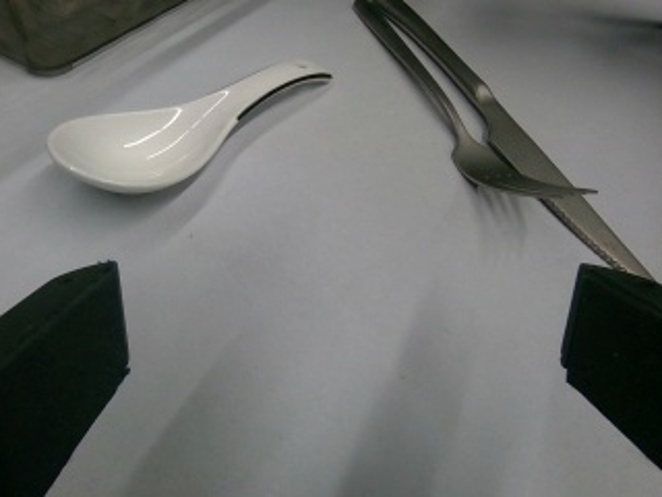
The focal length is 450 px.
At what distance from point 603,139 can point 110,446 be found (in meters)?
0.250

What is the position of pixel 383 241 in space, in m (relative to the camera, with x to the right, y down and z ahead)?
(0.019, -0.003, 0.165)

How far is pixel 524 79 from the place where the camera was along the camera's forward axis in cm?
25.5

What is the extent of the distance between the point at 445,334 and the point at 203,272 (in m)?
0.080

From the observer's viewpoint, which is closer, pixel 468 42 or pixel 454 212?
pixel 454 212

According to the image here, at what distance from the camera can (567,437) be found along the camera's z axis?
134 mm

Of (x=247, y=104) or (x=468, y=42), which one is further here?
(x=468, y=42)

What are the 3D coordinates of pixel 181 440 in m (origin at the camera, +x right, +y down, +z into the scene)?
(-0.038, 0.049, 0.112)

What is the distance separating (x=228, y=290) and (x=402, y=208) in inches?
2.99

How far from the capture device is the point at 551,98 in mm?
249

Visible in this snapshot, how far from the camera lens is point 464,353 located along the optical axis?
5.67 inches

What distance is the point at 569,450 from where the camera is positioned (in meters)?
0.132

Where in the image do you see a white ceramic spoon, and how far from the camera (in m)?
[166,129], 0.165 m

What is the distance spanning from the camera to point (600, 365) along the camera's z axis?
7.8 centimetres

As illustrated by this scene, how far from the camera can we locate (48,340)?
0.060 meters

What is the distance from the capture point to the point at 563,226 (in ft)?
0.616

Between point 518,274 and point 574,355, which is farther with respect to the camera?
point 518,274

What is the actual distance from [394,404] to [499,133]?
5.62 inches
